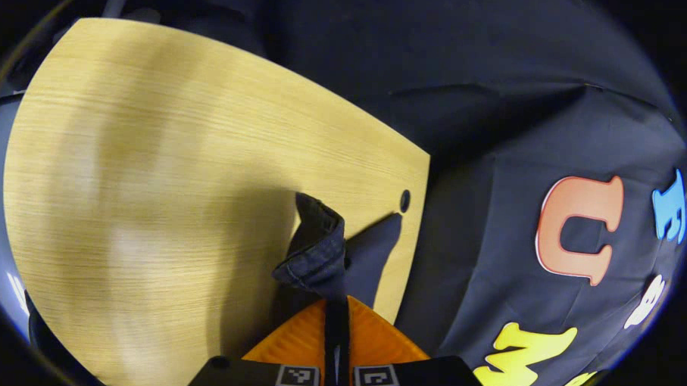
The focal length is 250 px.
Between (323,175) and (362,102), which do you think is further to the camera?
(362,102)

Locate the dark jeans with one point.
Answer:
(316, 247)

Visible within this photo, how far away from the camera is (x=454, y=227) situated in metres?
0.599

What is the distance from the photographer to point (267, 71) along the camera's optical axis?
223 millimetres

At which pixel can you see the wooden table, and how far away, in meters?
[160,191], 0.159 meters

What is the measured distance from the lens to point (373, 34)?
538 mm

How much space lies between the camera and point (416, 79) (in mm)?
639

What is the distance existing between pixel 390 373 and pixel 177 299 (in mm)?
212

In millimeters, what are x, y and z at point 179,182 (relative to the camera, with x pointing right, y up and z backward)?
(-139, 12, -173)

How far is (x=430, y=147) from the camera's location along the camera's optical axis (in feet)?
2.314

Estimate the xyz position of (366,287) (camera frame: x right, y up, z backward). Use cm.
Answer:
(4.2, -19.7, -41.1)

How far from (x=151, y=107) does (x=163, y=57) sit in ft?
0.177

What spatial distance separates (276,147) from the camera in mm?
251

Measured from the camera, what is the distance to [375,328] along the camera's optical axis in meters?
0.099

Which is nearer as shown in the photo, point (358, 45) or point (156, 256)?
point (156, 256)

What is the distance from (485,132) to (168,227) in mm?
739

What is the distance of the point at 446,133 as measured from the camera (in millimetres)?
671

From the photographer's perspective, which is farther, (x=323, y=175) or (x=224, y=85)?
(x=323, y=175)

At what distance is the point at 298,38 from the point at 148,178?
27.54 inches
